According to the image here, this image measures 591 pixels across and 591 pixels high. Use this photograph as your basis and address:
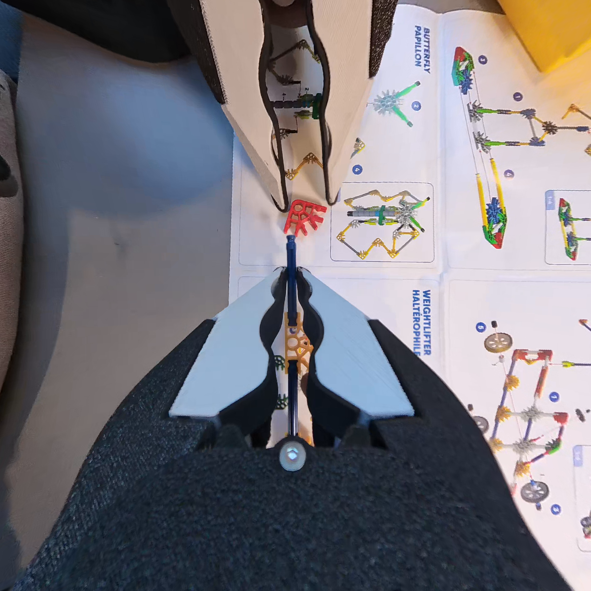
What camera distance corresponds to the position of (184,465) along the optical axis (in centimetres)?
5.0

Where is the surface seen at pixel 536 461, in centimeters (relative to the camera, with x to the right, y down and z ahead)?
(15.7, 10.8, 16.2)

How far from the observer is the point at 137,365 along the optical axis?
0.541 feet

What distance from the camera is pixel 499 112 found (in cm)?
17.4

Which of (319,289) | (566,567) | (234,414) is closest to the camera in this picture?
(234,414)

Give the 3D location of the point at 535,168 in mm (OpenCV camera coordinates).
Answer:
(166, -88, 171)

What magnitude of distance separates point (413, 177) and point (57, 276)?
25.2cm

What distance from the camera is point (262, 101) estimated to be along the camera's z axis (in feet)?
0.40

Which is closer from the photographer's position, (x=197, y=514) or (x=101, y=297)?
(x=197, y=514)

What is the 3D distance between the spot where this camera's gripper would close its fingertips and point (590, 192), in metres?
0.21

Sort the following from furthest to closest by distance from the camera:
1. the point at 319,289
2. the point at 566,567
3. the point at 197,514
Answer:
the point at 566,567, the point at 319,289, the point at 197,514

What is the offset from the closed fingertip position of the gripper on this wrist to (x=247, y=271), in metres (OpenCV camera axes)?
(-0.032, -0.002, 0.016)

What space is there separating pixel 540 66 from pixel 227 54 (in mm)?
218

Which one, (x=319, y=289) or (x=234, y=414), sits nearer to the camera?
(x=234, y=414)

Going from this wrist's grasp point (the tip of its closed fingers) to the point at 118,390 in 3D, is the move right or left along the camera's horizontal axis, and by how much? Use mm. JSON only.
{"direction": "left", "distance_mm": 117}

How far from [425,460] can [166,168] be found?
208 millimetres

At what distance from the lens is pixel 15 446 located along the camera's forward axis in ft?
0.53

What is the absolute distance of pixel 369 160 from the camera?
172 mm

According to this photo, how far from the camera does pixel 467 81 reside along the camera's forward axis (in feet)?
0.57

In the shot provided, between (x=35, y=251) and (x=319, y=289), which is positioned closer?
(x=319, y=289)

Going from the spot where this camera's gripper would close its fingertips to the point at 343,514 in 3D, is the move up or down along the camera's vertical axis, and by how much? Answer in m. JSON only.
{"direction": "down", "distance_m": 0.053}

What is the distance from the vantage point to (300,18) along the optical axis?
0.450 ft

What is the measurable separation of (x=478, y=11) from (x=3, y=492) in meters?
0.46

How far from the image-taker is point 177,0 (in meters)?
0.10

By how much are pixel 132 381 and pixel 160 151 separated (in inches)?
6.22

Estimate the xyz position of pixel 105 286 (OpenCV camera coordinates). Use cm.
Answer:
(-12.8, -0.6, 16.8)

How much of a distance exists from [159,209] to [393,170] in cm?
16.4
